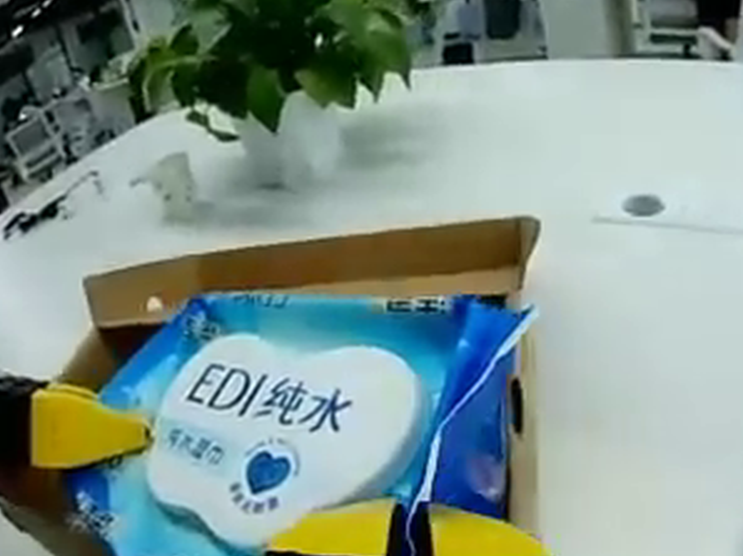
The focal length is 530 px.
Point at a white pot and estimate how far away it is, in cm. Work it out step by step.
Position in the image: (290, 158)
Opposite edges: (250, 162), (336, 123)
Apparent span = sqrt((336 - 250)^2 + (162 - 123)^2) = 94 px
Physical span: about 13.2 cm
Depth = focal length * physical span / apparent span = 530 * 13.2 / 94 = 74.4 cm
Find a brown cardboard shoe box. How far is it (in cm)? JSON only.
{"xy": [457, 258], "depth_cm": 41.9}
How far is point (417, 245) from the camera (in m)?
0.426
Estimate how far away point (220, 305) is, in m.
0.204
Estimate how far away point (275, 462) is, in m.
0.136
